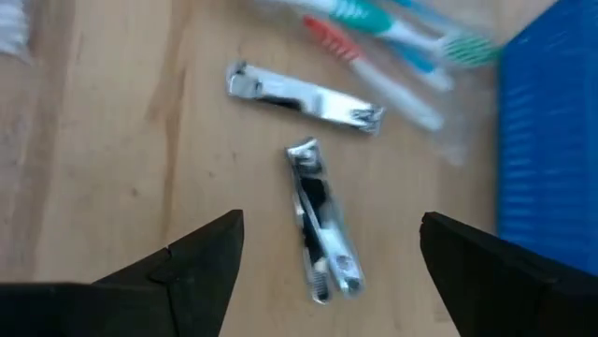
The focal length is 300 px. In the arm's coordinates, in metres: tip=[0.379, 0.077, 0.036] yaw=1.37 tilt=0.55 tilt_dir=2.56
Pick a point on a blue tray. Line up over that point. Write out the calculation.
Blue tray: at (547, 215)
Spot straight below the gripper: (305, 219)
Gap right in the image ≈ 0.116 m
Gap up in the image ≈ 0.001 m
Image right, in the arm's axes = (cos(yaw), sin(yaw)) = (cos(1.37), sin(1.37)) = (0.199, 0.980)
Image up, in the arm's axes = (-sin(yaw), cos(yaw)) = (-0.980, 0.199)
Move = gap right × image right + gap up × image up = 0.116 × (0.199, 0.980) + 0.001 × (-0.980, 0.199) = (0.022, 0.114) m
New position = tip + move = (0.379, 0.077) + (0.022, 0.114) = (0.401, 0.191) m
Length of the move = √(0.022² + 0.114²) = 0.116 m
Lined up already (within 0.02 m)? 0.116 ≥ 0.02, so no
